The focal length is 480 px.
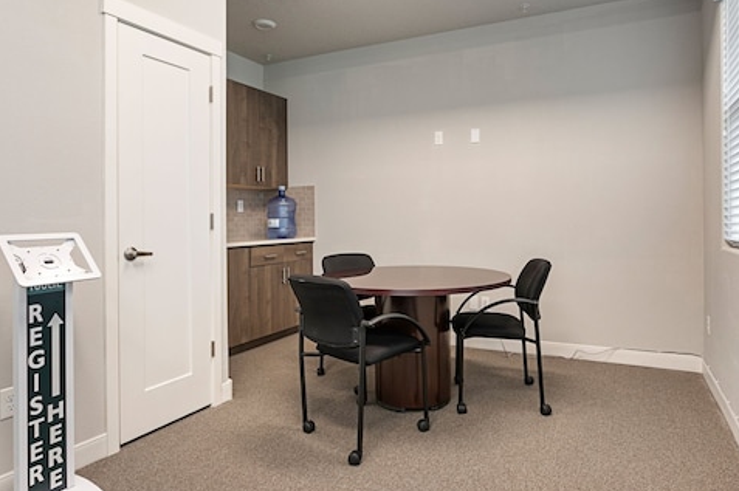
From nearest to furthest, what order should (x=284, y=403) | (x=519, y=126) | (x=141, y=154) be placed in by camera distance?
(x=141, y=154) → (x=284, y=403) → (x=519, y=126)

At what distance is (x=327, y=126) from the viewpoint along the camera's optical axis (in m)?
4.93

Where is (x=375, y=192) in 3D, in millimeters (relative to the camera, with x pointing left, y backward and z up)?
(-72, -4708, 522)

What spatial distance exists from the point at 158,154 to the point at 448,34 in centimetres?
281

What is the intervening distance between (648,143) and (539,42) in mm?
1216

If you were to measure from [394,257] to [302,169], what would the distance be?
1.39m

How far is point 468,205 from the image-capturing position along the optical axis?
4.25 meters

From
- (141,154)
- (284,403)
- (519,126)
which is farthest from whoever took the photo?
(519,126)

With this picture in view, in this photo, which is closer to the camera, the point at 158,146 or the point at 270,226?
the point at 158,146

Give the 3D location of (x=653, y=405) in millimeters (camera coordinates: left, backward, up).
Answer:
(-1721, -2840, -964)

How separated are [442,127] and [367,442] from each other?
286 cm

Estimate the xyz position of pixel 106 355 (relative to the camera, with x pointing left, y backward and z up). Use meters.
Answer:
(1.28, -2.50, -0.53)

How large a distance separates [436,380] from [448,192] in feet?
6.43

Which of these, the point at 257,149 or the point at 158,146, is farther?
the point at 257,149

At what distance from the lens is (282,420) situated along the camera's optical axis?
284 cm

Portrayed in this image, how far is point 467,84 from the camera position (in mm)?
4200

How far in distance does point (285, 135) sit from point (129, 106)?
266 cm

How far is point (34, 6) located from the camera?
214 cm

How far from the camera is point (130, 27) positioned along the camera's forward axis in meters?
2.51

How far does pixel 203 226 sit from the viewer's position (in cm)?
298

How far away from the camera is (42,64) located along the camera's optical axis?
2.18 m

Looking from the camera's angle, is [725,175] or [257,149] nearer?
[725,175]

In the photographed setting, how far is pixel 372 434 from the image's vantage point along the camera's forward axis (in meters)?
2.60
